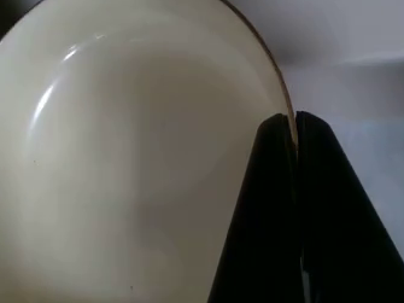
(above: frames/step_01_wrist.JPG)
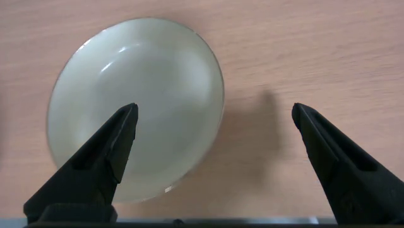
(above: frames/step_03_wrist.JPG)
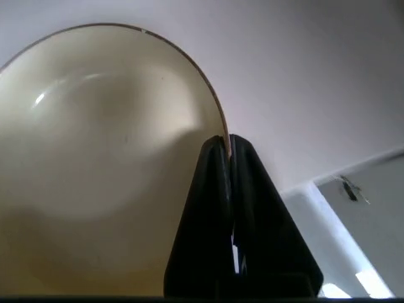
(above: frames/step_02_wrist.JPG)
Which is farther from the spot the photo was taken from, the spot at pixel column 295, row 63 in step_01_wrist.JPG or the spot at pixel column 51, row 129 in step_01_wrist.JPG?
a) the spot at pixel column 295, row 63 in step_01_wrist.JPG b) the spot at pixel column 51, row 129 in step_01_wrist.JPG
a
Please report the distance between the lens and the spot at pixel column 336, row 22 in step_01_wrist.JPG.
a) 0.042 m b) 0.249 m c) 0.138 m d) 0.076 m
b
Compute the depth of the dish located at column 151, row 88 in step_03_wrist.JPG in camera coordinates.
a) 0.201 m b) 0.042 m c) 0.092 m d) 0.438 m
a
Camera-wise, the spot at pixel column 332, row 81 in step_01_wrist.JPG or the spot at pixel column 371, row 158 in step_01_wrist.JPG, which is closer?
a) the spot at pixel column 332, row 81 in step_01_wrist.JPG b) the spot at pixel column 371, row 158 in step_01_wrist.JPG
a
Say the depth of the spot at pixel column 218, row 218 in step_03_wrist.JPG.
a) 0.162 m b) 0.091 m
a
